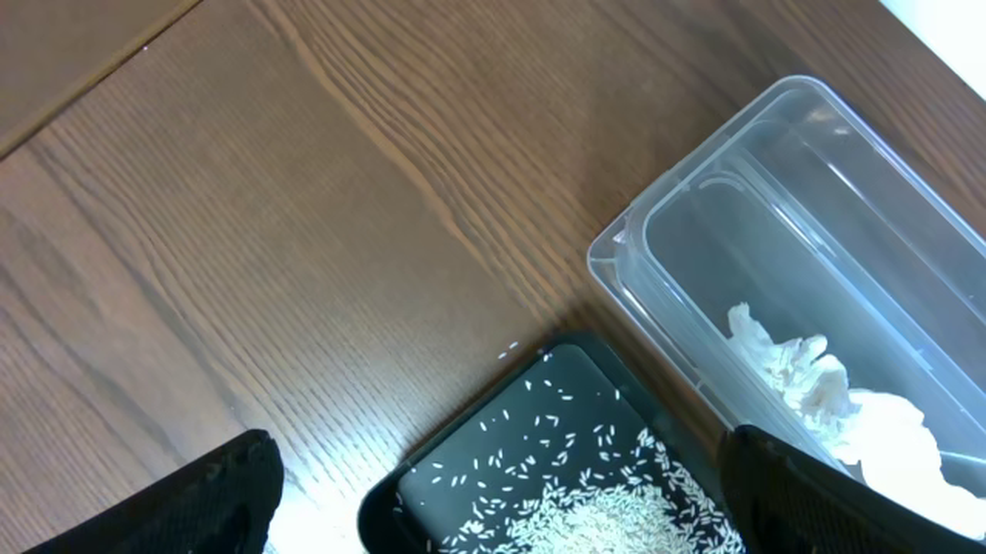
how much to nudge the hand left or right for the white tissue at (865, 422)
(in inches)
The lateral move that lines the hand up with the white tissue at (865, 422) is 8.7 in to the right.
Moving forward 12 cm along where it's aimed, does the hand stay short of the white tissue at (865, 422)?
yes
